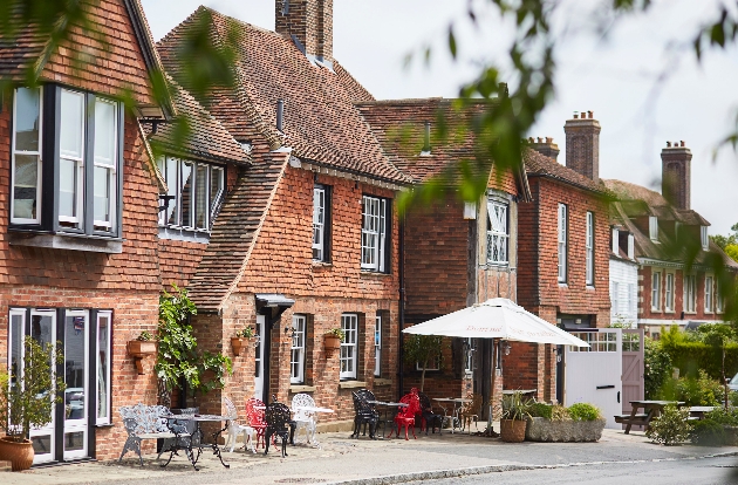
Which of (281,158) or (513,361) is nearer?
(281,158)

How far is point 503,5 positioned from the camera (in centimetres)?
351

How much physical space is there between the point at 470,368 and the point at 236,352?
8843 millimetres

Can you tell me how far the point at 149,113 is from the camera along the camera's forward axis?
19578 mm

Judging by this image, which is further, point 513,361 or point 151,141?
point 513,361

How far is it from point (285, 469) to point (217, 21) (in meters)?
15.4

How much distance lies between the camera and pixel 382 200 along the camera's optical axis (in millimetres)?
27828

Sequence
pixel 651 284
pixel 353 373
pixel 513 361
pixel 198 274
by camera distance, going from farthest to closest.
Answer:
pixel 651 284
pixel 513 361
pixel 353 373
pixel 198 274

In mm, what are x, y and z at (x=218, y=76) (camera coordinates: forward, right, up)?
(2889, -341, 376)

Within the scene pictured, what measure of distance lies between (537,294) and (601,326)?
5375mm

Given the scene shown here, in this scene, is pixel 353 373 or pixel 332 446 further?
pixel 353 373

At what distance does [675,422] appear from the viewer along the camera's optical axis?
26.1 meters

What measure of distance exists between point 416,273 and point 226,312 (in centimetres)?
836

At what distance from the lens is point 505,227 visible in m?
30.5

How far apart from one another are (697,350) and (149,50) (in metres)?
28.7

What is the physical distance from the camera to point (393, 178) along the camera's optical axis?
27109 millimetres

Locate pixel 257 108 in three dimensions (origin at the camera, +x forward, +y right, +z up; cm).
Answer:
(2462, -216, 259)

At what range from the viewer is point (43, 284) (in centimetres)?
1706

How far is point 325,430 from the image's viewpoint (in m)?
25.1

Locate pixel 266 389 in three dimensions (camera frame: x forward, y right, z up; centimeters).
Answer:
(2320, -187, -268)

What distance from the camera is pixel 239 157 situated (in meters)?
22.8

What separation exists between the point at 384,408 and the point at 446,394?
68.5 inches

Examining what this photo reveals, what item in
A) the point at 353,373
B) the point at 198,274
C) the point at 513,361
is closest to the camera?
the point at 198,274
